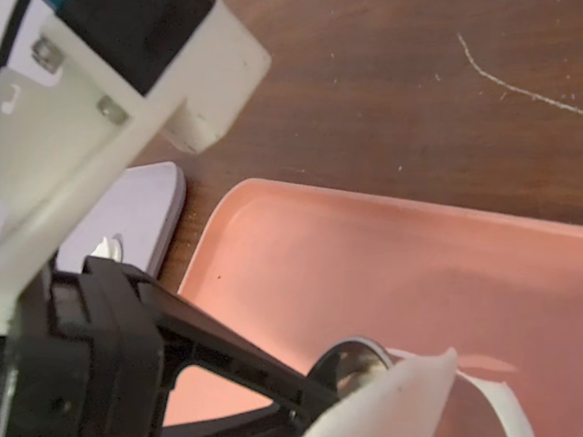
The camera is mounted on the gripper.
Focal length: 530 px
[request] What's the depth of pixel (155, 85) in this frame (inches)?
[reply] 4.8
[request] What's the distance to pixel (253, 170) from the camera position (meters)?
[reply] 0.344
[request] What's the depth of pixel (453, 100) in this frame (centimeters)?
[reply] 23.8
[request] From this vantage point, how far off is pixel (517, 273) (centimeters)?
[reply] 18.0
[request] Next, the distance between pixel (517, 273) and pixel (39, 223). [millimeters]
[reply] 146
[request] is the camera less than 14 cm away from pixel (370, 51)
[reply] no
